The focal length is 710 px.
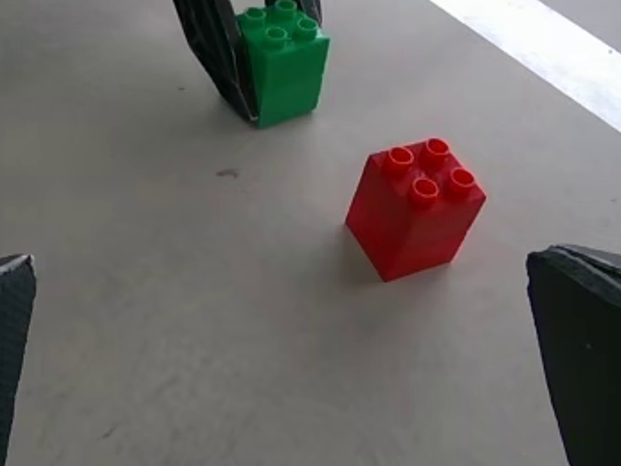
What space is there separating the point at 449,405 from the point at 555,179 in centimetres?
12.2

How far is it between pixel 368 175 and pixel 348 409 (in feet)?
0.259

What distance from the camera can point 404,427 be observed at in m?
0.221

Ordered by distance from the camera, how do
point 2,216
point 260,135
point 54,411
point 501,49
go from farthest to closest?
1. point 501,49
2. point 260,135
3. point 2,216
4. point 54,411

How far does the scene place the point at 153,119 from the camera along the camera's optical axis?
0.942ft

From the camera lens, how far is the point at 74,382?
0.678 feet

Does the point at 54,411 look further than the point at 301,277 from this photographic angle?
No

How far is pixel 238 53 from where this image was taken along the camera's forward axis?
0.906 ft

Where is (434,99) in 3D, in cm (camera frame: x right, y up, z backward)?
(5.5, 6.1, -32.7)

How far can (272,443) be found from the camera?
0.684ft

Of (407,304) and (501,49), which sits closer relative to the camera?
(407,304)

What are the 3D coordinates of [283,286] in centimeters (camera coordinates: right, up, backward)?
(-1.0, -1.8, -24.7)

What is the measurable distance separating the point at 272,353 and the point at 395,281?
55 millimetres

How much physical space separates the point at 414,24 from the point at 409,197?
0.534ft

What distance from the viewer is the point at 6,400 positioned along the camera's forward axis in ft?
0.280

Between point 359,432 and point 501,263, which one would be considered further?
point 501,263

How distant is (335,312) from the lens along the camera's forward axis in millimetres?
244

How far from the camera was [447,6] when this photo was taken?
0.383 meters

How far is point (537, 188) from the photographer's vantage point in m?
0.299

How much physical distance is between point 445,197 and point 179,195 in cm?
9.6

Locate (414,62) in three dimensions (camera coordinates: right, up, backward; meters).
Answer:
(0.049, 0.082, -0.344)

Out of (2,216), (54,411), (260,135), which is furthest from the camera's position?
(260,135)

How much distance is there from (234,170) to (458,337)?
10.3cm
